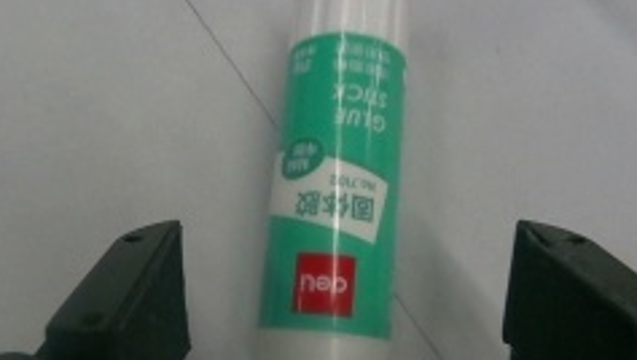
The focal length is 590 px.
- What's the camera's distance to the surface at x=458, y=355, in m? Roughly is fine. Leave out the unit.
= 0.12
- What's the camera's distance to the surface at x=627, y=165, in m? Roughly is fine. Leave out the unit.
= 0.13
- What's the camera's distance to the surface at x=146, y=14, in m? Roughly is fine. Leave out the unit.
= 0.14
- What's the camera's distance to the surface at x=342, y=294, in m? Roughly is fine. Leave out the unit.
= 0.10
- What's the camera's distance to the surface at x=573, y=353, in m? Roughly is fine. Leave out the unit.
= 0.08
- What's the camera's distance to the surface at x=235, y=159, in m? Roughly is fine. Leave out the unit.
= 0.13
